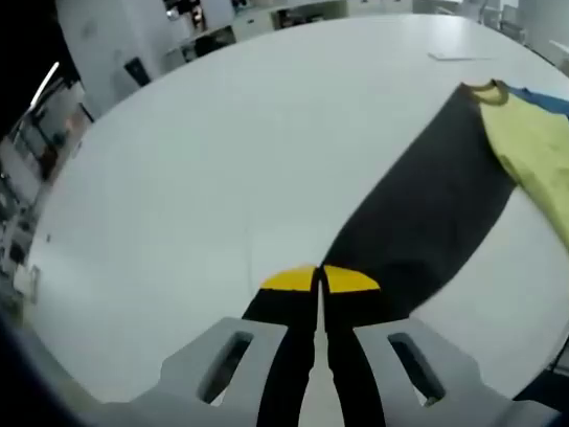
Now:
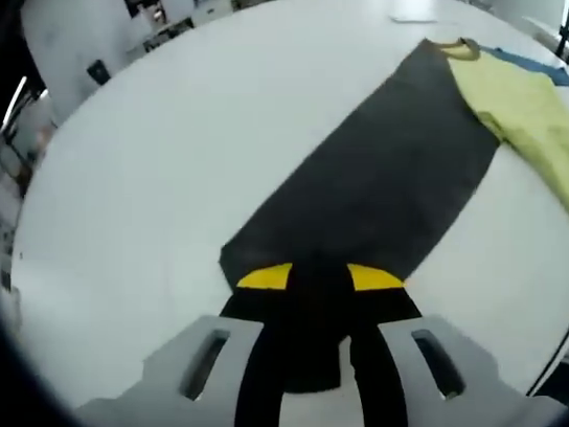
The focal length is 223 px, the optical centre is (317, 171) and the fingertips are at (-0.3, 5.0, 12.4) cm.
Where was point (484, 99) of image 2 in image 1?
[507, 144]
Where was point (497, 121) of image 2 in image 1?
[514, 166]
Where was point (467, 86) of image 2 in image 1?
[493, 131]
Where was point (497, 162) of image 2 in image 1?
[510, 200]
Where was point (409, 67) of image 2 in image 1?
[446, 113]
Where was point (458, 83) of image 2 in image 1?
[486, 127]
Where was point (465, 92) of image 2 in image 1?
[491, 137]
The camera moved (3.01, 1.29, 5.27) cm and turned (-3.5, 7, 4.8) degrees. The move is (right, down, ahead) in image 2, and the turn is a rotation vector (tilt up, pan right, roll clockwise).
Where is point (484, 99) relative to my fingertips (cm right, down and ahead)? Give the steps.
Match in image 1: (507, 144)
Lens distortion: too large to triangulate
Estimated depth: about 19.0 cm
Right of the camera: about 19.1 cm
Down from the camera: about -8.2 cm
Offset = (right, down, depth) - fingertips = (19.1, -8.2, 19.0) - (-0.3, 5.0, 12.4) = (19.4, -13.2, 6.6) cm
If I closed now, would that point be between the fingertips? no
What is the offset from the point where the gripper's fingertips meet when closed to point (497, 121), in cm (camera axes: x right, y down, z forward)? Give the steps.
Match in image 1: (514, 166)
Lens distortion: too large to triangulate
Estimated depth: about 16.2 cm
Right of the camera: about 17.8 cm
Down from the camera: about -4.9 cm
Offset = (right, down, depth) - fingertips = (17.8, -4.9, 16.2) - (-0.3, 5.0, 12.4) = (18.1, -9.9, 3.8) cm
If I closed now, would that point be between the fingertips? no
